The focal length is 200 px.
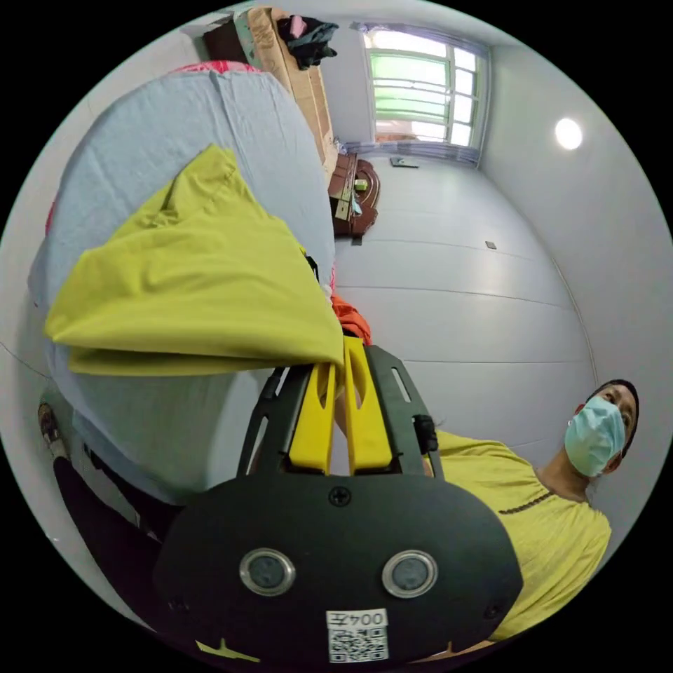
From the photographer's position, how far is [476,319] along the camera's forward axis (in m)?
1.683

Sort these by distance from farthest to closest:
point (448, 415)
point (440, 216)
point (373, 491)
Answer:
point (440, 216)
point (448, 415)
point (373, 491)

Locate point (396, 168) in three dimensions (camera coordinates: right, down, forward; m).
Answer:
(1.011, -3.223, 2.708)

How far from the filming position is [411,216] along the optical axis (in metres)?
2.214

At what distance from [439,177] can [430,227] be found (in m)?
1.758

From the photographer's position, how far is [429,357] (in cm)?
162.6

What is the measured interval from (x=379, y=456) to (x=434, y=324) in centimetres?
187.2

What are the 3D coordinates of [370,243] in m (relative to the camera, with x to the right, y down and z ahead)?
(0.331, -1.148, 2.091)

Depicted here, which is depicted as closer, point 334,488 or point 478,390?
point 334,488

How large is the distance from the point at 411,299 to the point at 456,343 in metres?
0.589

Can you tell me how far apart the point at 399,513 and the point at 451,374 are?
5.911 feet

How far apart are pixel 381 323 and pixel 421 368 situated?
0.529m

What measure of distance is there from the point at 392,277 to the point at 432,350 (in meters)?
0.820

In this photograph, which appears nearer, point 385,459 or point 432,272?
point 385,459

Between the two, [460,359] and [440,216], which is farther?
[440,216]

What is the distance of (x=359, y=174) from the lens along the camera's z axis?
2617 mm

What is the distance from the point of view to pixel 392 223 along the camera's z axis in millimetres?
2192

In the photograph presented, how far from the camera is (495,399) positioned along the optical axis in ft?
4.715

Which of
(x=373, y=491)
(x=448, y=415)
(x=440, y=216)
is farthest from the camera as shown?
(x=440, y=216)

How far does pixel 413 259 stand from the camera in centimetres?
197.0

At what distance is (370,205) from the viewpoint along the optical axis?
227.4 centimetres

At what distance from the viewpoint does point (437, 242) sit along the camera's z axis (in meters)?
2.031

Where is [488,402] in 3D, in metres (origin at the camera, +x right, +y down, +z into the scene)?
(1.322, 0.518, 1.442)
